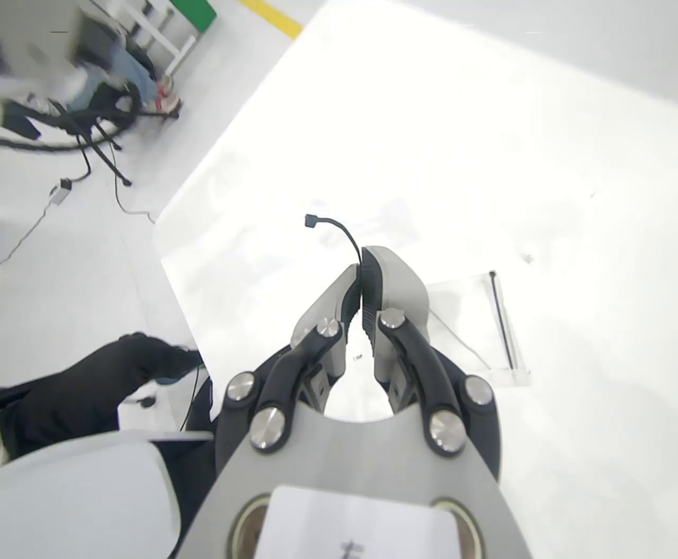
> Now determine: the surface at 545,508 or the surface at 100,291, which is farther from the camera?
the surface at 100,291
> Depth of the surface at 99,255 from the viewer? [metres] A rough figure will do.
2.0 meters
> What depth would a depth sensor at the camera report for the surface at 152,208? [metres] A rough figure will do.
1.8 meters
> Distance from camera to the surface at 142,244: does it exceed 3 meters?
no
